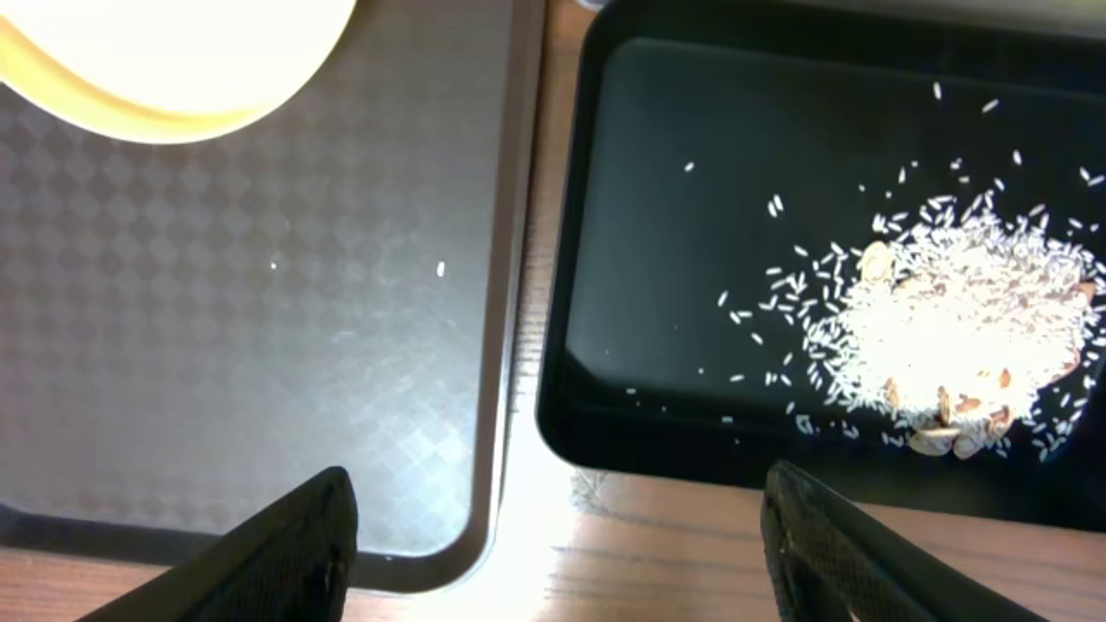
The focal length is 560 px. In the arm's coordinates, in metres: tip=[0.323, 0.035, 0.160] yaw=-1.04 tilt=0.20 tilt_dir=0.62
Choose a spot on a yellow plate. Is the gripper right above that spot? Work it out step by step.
Yellow plate: pixel (156, 75)
Where the gripper would land: (556, 303)
Offset right in the picture ≈ -0.170 m
Offset up in the picture ≈ 0.097 m
Picture right, in the arm's axes = (cos(yaw), sin(yaw)) = (cos(-1.04), sin(-1.04)) = (0.506, -0.862)
Picture up, in the arm's axes = (-sin(yaw), cos(yaw)) = (0.862, 0.506)
Move = offset right × picture right + offset up × picture up = -0.170 × (0.506, -0.862) + 0.097 × (0.862, 0.506) = (-0.002, 0.196) m
Goal = tip + move = (0.323, 0.035) + (-0.002, 0.196) = (0.321, 0.231) m
Length of the move = √((-0.002)² + 0.196²) = 0.196 m
Lined up (within 0.02 m)? 0.196 ≥ 0.02, so no
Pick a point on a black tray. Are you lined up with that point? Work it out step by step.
Black tray: pixel (773, 94)
Where the gripper would land: (556, 303)
Offset right in the picture ≈ 0.089 m
Offset up in the picture ≈ 0.089 m
Picture right, in the arm's axes = (cos(yaw), sin(yaw)) = (cos(-1.04), sin(-1.04)) = (0.506, -0.862)
Picture up, in the arm's axes = (-sin(yaw), cos(yaw)) = (0.862, 0.506)
Move = offset right × picture right + offset up × picture up = 0.089 × (0.506, -0.862) + 0.089 × (0.862, 0.506) = (0.122, -0.032) m
Goal = tip + move = (0.323, 0.035) + (0.122, -0.032) = (0.445, 0.003) m
Length of the move = √(0.122² + (-0.032)²) = 0.126 m
Lined up (within 0.02 m)? 0.126 ≥ 0.02, so no
